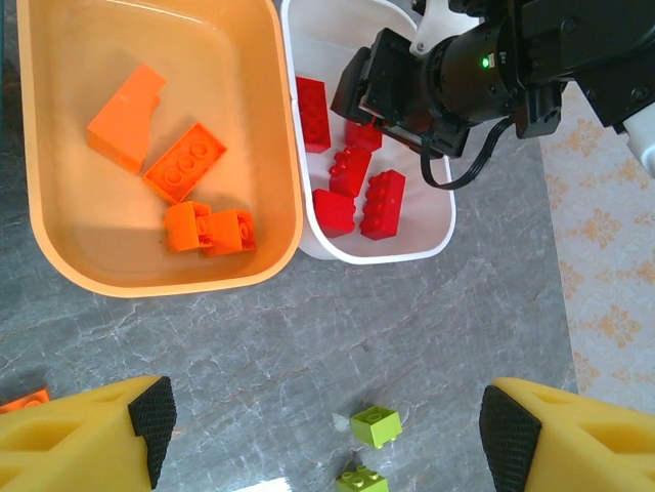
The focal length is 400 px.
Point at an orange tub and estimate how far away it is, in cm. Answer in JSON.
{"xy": [217, 50], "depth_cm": 34.5}
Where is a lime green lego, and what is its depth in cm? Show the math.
Pixel: (376, 425)
Edge pixels: (356, 437), (399, 416)
Apparent size = sqrt((399 - 356)^2 + (437 - 416)^2) = 48 px
Real size: about 4.3 cm
Distance = focal length * real size / apparent size = 400 * 4.3 / 48 = 35.8 cm
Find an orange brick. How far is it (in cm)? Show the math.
Pixel: (119, 132)
Edge pixels: (108, 158), (159, 75)
Apparent size = sqrt((159 - 108)^2 + (158 - 75)^2) = 97 px
Real size: about 6.9 cm
Distance = focal length * real size / apparent size = 400 * 6.9 / 97 = 28.5 cm
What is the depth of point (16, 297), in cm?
25.4
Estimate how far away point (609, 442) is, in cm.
7.0
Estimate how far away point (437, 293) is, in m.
0.445
